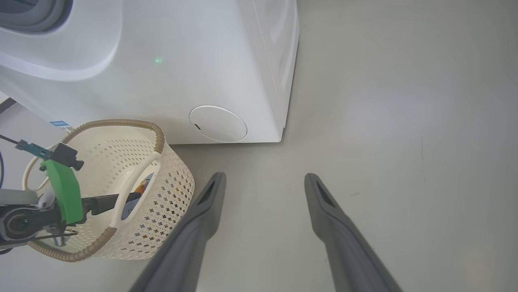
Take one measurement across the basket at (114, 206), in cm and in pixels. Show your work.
Real size ≈ 21.8 cm
Opposite edges: (98, 256), (142, 122)
Size in the image = √((142 − 98)² + (256 − 122)²) = 141 px
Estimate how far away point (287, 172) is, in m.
0.37
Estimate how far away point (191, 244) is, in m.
0.06
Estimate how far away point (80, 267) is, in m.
0.41
